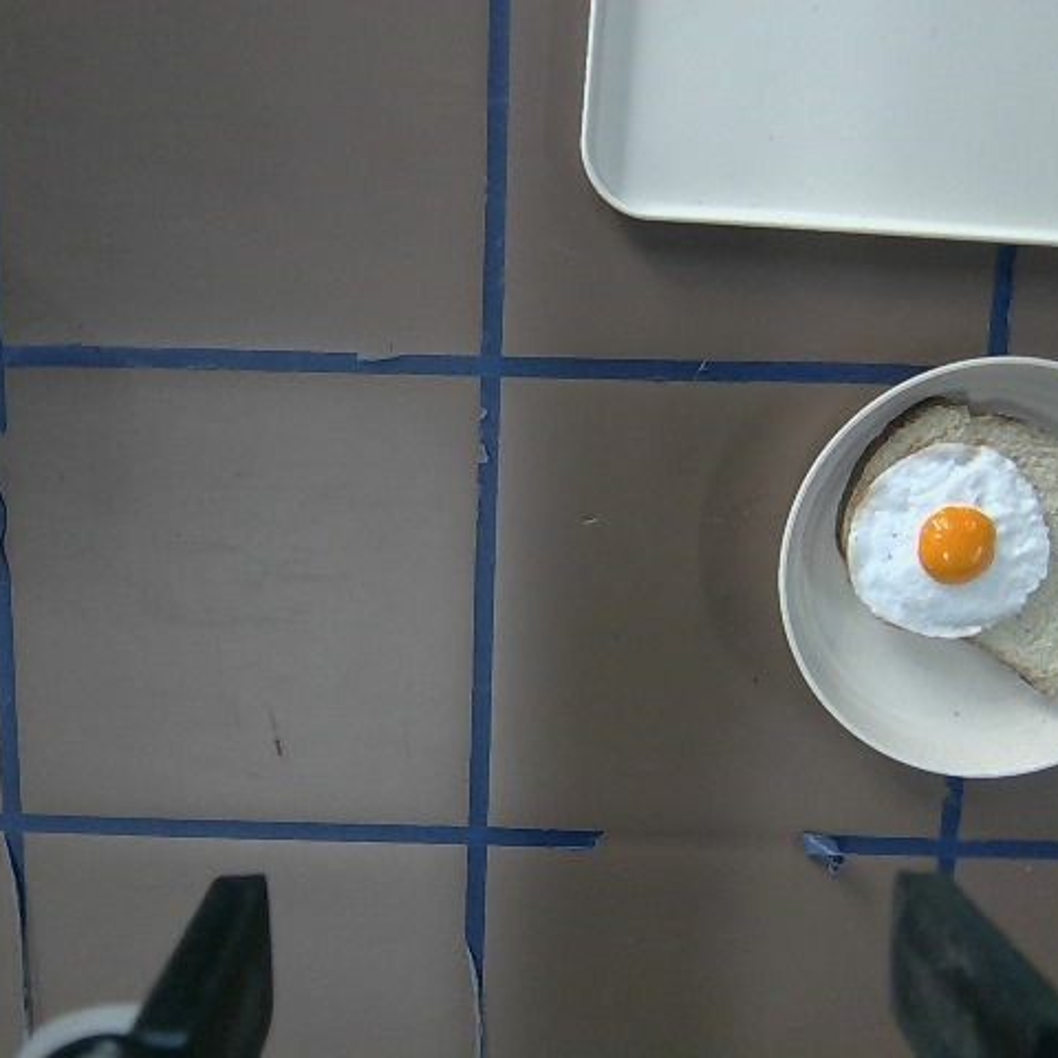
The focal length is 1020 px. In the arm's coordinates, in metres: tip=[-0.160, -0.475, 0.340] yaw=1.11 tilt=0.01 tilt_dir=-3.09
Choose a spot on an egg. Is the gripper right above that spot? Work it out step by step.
Egg: pixel (951, 538)
Spot straight below the gripper: (528, 578)
Offset right in the picture ≈ 0.192 m
Offset up in the picture ≈ 0.018 m
Picture right, in the arm's axes = (cos(yaw), sin(yaw)) = (cos(1.11), sin(1.11)) = (0.445, 0.896)
Picture up, in the arm's axes = (-sin(yaw), cos(yaw)) = (-0.896, 0.445)
Move = offset right × picture right + offset up × picture up = 0.192 × (0.445, 0.896) + 0.018 × (-0.896, 0.445) = (0.069, 0.180) m
New position = tip + move = (-0.160, -0.475) + (0.069, 0.180) = (-0.091, -0.295) m
Distance to move = √(0.069² + 0.180²) = 0.193 m
Lined up (within 0.02 m)? 0.193 ≥ 0.02, so no
